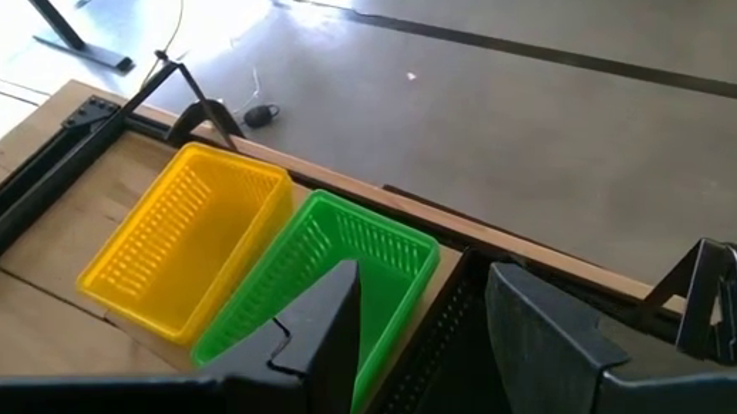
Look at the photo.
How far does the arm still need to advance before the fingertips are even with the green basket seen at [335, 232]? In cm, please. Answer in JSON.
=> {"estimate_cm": 26.4}
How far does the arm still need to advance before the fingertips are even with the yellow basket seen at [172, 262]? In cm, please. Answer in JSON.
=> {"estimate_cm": 28.4}
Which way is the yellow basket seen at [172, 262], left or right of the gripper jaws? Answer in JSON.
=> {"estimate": "left"}
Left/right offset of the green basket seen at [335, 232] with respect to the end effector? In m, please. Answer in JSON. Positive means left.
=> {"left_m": 0.053}
